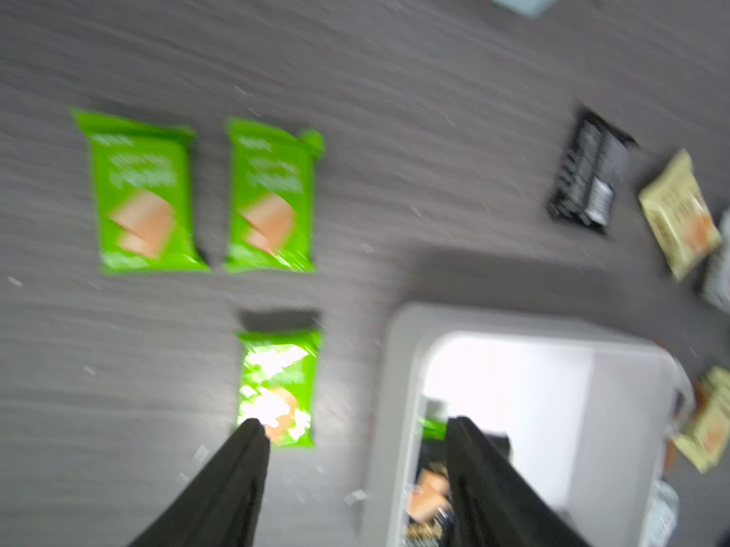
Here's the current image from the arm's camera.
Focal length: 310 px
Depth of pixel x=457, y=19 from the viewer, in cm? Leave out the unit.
20.8
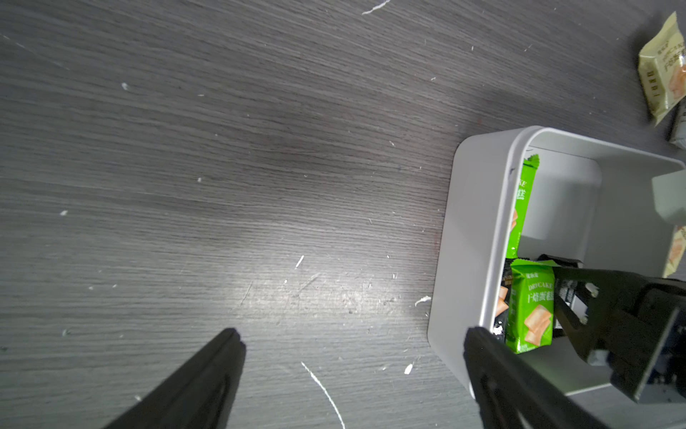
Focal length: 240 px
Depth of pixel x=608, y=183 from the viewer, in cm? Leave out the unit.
23.8
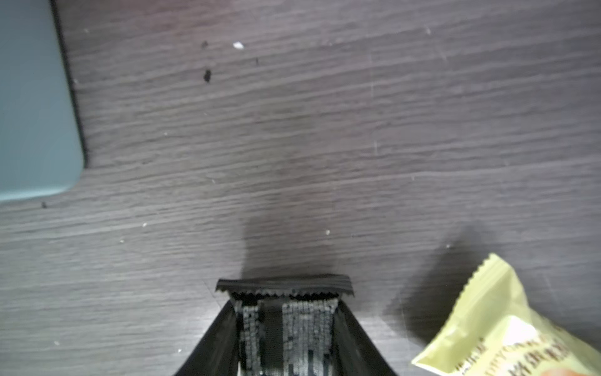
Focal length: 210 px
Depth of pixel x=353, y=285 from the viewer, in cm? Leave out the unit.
9.8
